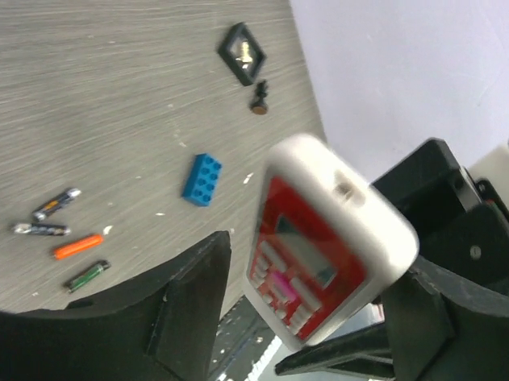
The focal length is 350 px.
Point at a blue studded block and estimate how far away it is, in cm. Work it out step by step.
Pixel: (201, 184)
Endpoints: (194, 203), (211, 156)
Size in the image = √((211 − 194)² + (203 − 156)²) = 50 px
Real size ≈ 6.8 cm
Distance = focal length × real size / size in the image = 350 × 6.8 / 50 = 47.6 cm
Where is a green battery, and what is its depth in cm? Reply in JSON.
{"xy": [75, 283], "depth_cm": 32.8}
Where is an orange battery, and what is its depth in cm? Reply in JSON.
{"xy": [92, 241], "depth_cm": 34.3}
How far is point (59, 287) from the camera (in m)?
0.323
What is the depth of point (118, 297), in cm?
7.7
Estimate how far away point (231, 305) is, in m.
0.510
